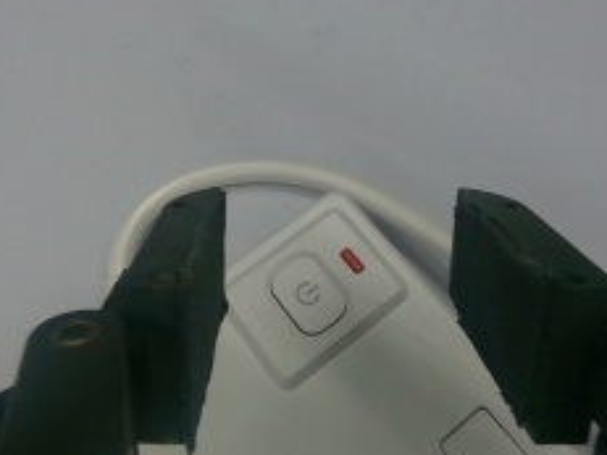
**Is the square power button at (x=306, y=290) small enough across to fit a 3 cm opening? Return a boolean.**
true

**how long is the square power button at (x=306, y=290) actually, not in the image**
I make the square power button at (x=306, y=290) about 2 cm.

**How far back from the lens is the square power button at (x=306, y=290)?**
Roughly 14 cm from the viewpoint.

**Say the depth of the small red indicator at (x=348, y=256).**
14 cm.

